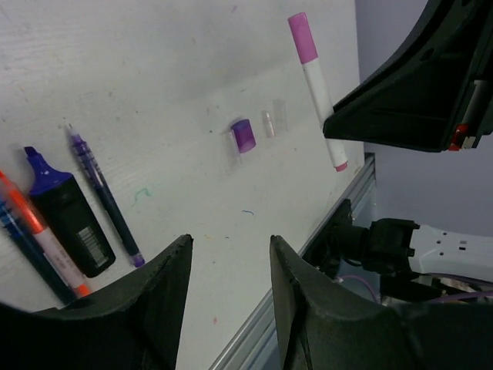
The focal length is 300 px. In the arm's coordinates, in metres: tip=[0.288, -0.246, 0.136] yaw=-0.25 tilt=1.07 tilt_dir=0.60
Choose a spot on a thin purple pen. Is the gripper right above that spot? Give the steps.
Thin purple pen: pixel (104, 196)
Where the gripper would land: (114, 206)
Gap right in the picture ≈ -0.007 m
Gap up in the picture ≈ 0.007 m
Picture right, in the arm's axes = (cos(yaw), sin(yaw)) = (cos(-0.25), sin(-0.25)) = (0.969, -0.247)
Picture up, in the arm's axes = (-sin(yaw), cos(yaw)) = (0.247, 0.969)
Move = gap right × picture right + gap up × picture up = -0.007 × (0.969, -0.247) + 0.007 × (0.247, 0.969) = (-0.005, 0.009) m
Goal = tip + move = (0.288, -0.246) + (-0.005, 0.009) = (0.283, -0.237) m
Distance to move = √((-0.005)² + 0.009²) = 0.010 m
Lined up (within 0.02 m)? 0.010 < 0.02, so yes
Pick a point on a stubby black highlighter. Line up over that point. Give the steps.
Stubby black highlighter: pixel (65, 212)
Where the gripper would land: (114, 206)
Gap right in the picture ≈ -0.036 m
Gap up in the picture ≈ 0.002 m
Picture right, in the arm's axes = (cos(yaw), sin(yaw)) = (cos(-0.25), sin(-0.25)) = (0.969, -0.247)
Picture up, in the arm's axes = (-sin(yaw), cos(yaw)) = (0.247, 0.969)
Move = gap right × picture right + gap up × picture up = -0.036 × (0.969, -0.247) + 0.002 × (0.247, 0.969) = (-0.034, 0.011) m
Goal = tip + move = (0.288, -0.246) + (-0.034, 0.011) = (0.254, -0.235) m
Distance to move = √((-0.034)² + 0.011²) = 0.036 m
Lined up before the move (within 0.02 m)? 0.036 ≥ 0.02, so no
